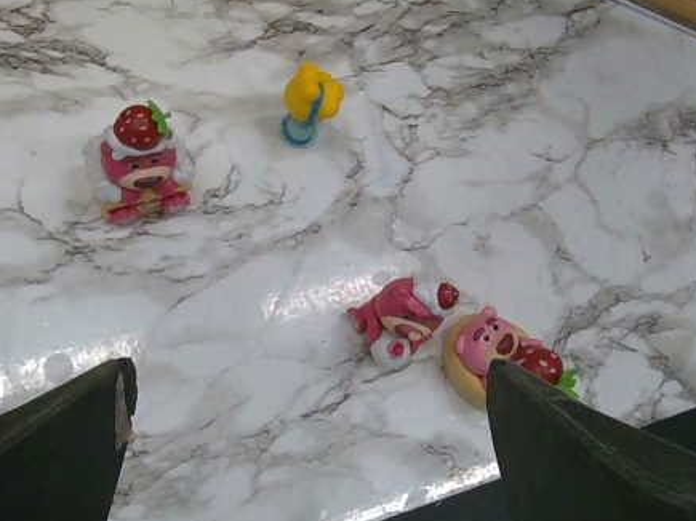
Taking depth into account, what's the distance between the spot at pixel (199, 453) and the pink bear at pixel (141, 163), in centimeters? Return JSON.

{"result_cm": 15.0}

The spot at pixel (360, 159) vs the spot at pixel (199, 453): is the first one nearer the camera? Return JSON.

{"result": false}

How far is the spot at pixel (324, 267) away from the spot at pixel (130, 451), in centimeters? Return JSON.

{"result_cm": 14.7}

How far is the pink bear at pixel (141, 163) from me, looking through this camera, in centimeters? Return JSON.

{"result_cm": 30.5}

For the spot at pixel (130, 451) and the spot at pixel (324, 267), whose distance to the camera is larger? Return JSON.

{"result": "spot at pixel (324, 267)"}

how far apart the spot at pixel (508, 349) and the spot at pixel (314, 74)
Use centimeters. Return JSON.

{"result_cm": 18.5}

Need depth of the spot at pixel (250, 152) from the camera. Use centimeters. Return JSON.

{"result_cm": 37.8}

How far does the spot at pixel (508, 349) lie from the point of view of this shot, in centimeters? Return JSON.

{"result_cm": 35.0}

